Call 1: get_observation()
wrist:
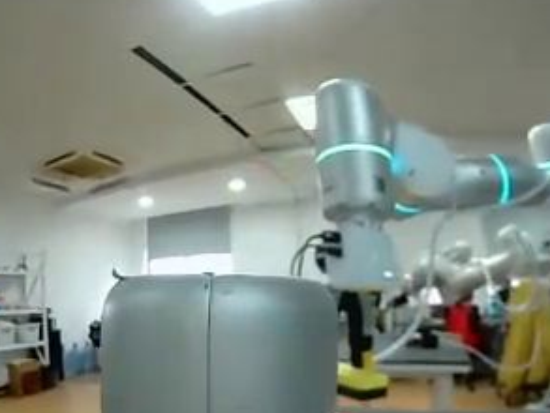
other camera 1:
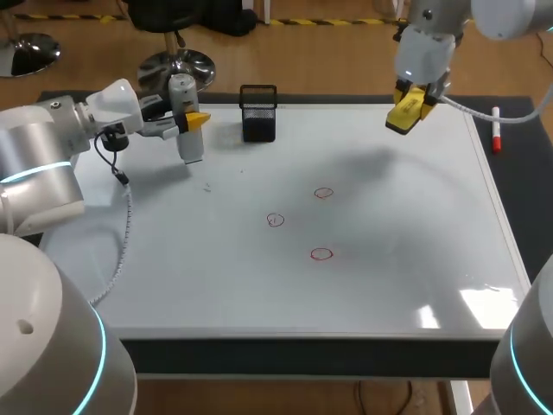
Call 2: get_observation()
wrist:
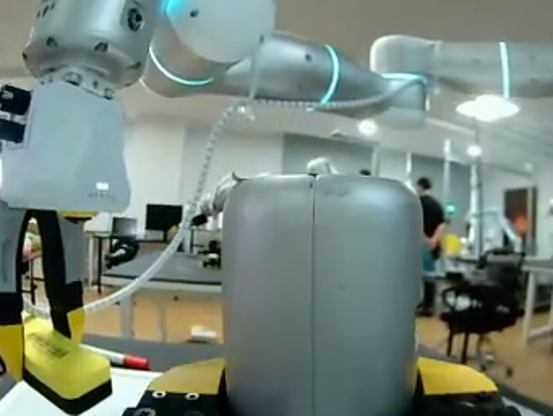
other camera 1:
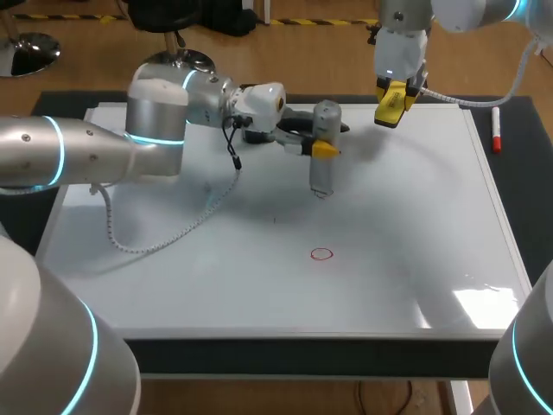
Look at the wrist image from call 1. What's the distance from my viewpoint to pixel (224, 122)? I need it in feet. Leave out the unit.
11.8
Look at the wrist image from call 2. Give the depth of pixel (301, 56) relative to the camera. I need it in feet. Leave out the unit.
1.4
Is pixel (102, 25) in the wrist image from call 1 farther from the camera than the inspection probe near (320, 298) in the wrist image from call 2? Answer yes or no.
yes
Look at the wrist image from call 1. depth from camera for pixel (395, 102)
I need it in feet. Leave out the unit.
10.9
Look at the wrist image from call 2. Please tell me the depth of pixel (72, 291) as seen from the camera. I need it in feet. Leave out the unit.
0.8
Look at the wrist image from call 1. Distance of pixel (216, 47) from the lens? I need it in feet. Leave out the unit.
8.3
